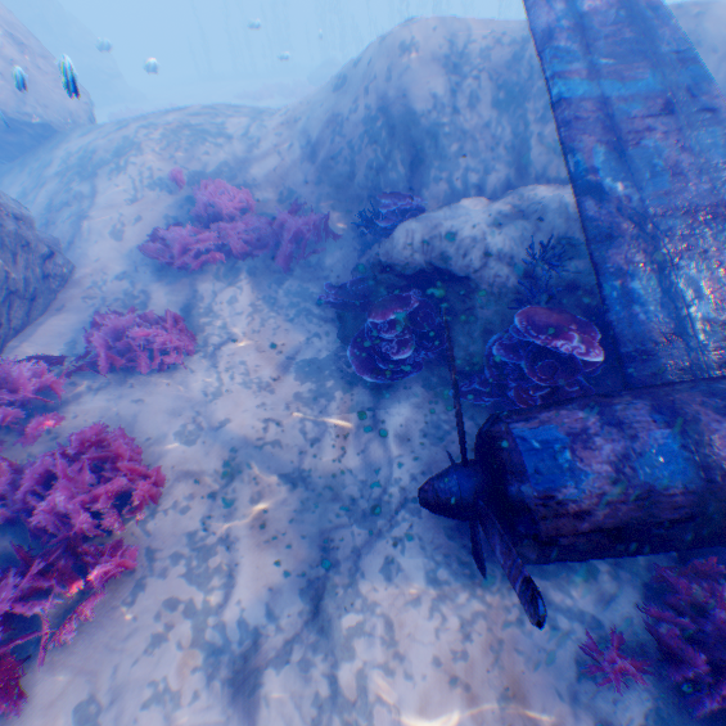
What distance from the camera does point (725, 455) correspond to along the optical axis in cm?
303

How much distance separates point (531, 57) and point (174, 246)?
7.38 metres

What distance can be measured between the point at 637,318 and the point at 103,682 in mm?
6093

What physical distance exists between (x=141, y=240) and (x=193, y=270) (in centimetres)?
143

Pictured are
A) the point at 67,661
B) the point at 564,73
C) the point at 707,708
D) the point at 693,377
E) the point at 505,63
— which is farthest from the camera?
the point at 505,63

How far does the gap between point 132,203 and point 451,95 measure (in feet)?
22.4

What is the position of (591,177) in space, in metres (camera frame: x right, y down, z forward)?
(2.72, -2.20, 4.87)

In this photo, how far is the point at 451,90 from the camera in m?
7.82

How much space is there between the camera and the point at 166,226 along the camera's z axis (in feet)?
27.7

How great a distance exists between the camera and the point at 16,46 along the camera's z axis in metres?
12.5

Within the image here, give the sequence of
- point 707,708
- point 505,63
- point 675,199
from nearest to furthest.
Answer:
1. point 707,708
2. point 675,199
3. point 505,63

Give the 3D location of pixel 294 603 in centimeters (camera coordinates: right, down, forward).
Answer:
(-64, 224, 383)

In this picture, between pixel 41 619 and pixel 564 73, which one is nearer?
pixel 41 619

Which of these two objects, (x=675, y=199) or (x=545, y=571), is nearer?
(x=545, y=571)

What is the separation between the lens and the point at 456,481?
12.5 ft

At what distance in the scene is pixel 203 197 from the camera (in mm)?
8273

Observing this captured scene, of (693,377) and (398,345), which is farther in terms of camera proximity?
(398,345)

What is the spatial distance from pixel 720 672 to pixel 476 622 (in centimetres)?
178

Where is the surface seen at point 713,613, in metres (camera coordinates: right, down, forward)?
(2.87, 2.05, 3.31)

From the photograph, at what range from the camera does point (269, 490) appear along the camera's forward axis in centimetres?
476

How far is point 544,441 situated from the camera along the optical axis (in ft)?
11.0

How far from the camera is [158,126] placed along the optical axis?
10338 mm

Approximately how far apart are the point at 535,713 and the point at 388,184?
7.96 m
